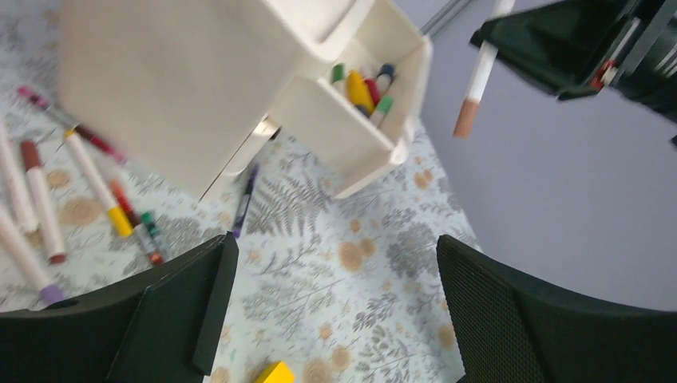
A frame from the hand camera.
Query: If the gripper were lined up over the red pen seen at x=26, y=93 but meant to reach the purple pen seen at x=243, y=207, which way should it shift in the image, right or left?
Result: right
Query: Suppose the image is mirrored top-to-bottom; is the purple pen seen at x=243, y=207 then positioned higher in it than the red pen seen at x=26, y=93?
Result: yes
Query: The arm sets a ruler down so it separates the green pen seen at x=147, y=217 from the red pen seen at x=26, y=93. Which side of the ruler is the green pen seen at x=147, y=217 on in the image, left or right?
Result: right
